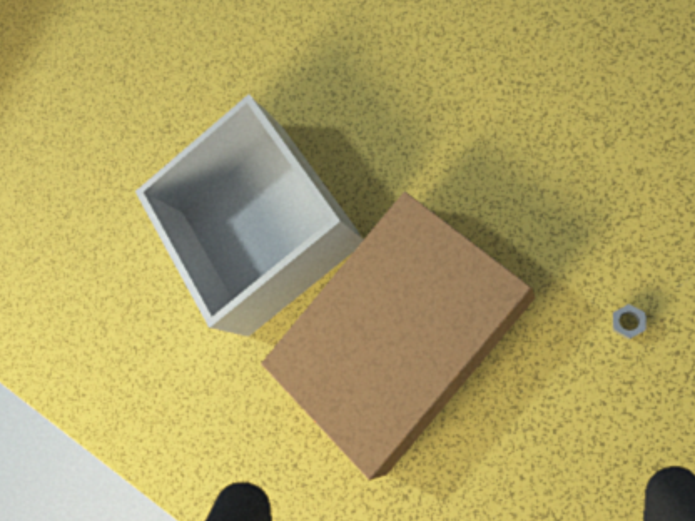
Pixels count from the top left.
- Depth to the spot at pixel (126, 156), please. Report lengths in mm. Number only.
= 562
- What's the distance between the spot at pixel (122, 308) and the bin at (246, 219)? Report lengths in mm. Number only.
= 141
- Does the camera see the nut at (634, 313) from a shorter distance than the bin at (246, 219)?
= yes
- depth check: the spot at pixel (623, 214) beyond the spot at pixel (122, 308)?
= no
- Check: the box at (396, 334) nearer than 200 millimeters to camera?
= no
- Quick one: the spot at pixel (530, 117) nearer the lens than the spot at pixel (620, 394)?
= no
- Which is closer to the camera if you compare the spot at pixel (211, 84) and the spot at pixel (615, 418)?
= spot at pixel (615, 418)
